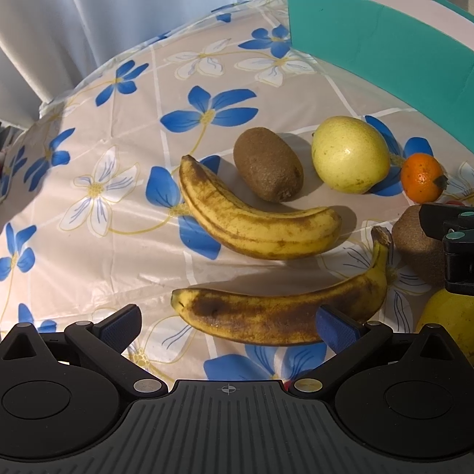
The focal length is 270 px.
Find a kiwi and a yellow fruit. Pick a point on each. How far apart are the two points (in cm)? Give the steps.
Kiwi: at (266, 162), depth ≈ 19.5 cm
Yellow fruit: at (351, 158), depth ≈ 17.2 cm
Gap across the image ≈ 5.8 cm
Depth gap = 19.5 − 17.2 = 2.3 cm
Distance = √(gap across the image² + depth gap²) = √(5.8² + 2.3²) = 6.2 cm
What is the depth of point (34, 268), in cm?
25.2
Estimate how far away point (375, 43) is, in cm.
20.2
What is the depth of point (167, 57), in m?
0.347
